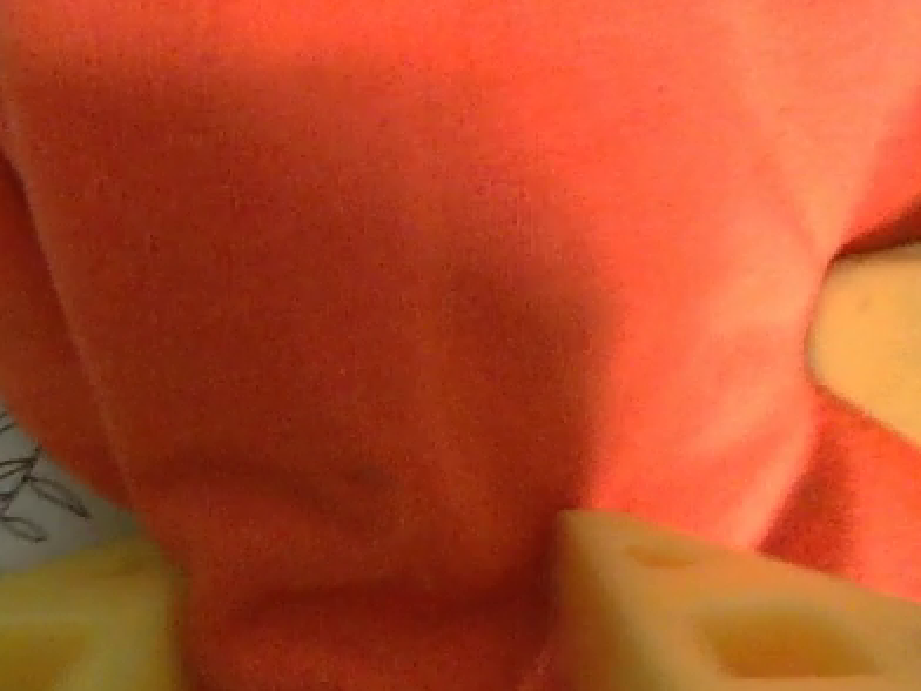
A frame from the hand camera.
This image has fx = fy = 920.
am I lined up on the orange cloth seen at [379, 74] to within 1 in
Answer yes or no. no
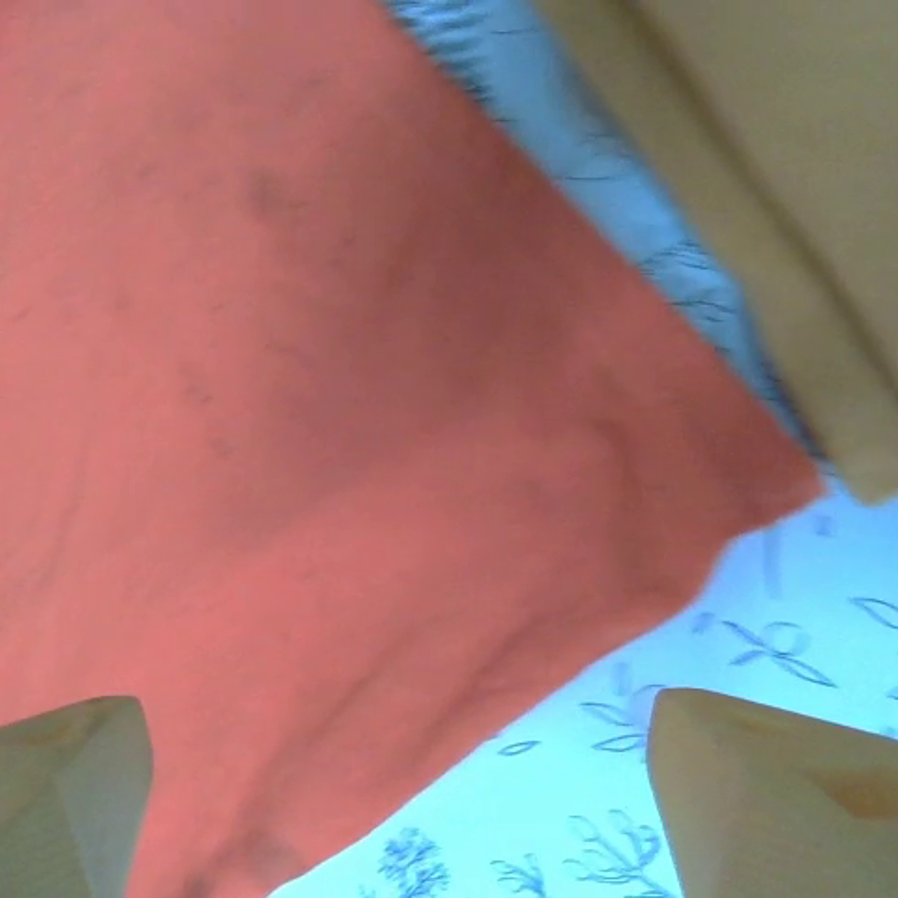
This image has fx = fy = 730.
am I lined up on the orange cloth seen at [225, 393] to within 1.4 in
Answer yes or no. no
